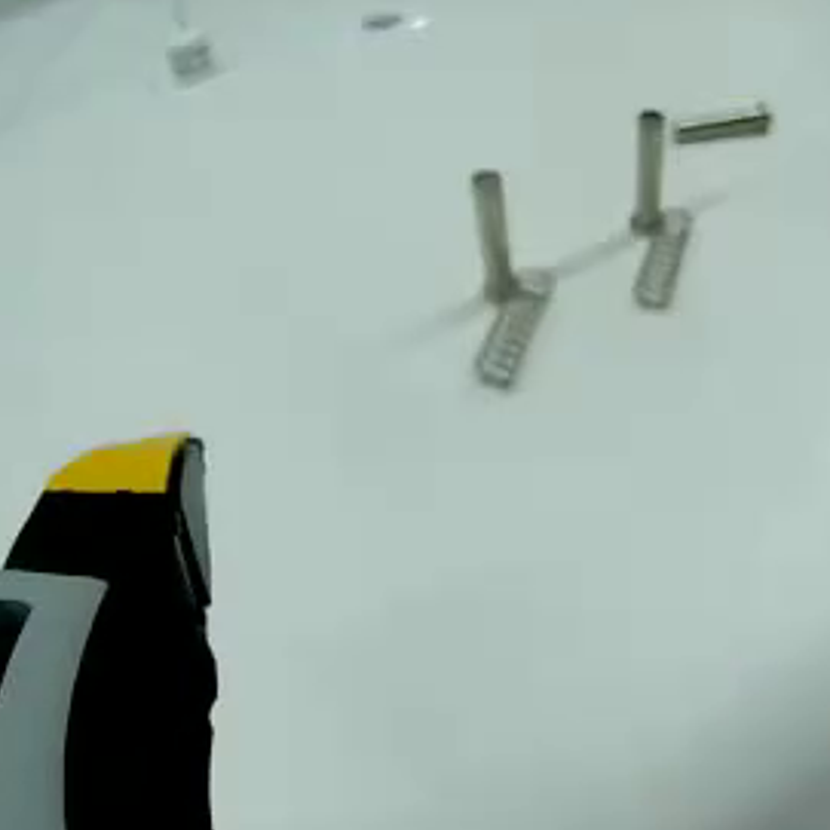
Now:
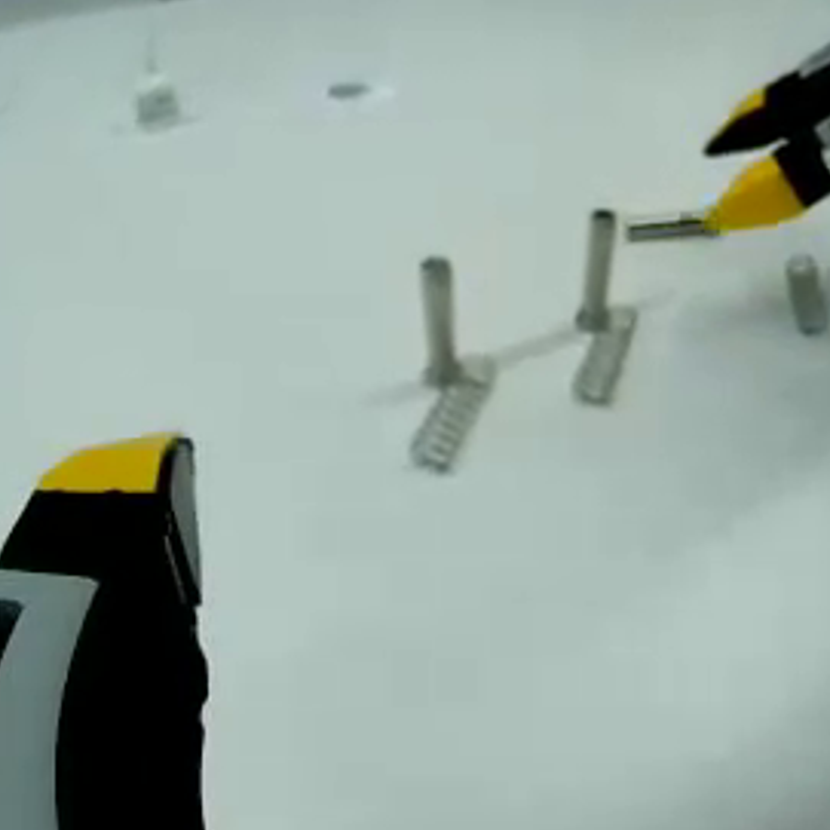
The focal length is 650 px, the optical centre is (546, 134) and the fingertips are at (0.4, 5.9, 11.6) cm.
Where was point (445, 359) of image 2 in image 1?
[502, 274]
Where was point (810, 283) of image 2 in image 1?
out of view
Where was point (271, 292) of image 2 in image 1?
[318, 228]
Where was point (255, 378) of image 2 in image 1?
[307, 316]
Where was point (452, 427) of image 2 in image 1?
[512, 342]
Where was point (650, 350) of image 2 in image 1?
[707, 251]
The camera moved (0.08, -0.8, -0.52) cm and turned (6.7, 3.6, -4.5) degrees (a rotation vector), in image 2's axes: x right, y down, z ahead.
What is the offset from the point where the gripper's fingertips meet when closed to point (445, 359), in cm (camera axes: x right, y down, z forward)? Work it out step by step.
In image 1: (502, 274)
Lens distortion: small
With the camera's turn undone = (502, 274) rotated by (-6.7, -3.6, 4.5) degrees = (444, 351)
Parallax in y = 351 − 359 = -8 px, too small to triangulate
Depth by eye ≈ 24.9 cm
Right of the camera ≈ -4.0 cm
Down from the camera ≈ 9.1 cm
From the fingertips = (right, down, depth) − fingertips = (-4.0, 9.1, 24.9) − (0.4, 5.9, 11.6) = (-4.4, 3.2, 13.3) cm
Would the fingertips close on that exact spot? no
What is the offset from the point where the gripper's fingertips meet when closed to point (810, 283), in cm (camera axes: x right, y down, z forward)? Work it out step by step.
In image 1: out of view, so can't triangulate
Depth by eye ≈ 31.0 cm
Right of the camera ≈ 13.6 cm
Down from the camera ≈ 7.7 cm
From the fingertips = (right, down, depth) − fingertips = (13.6, 7.7, 31.0) − (0.4, 5.9, 11.6) = (13.2, 1.8, 19.4) cm
Would the fingertips close on that exact spot? no
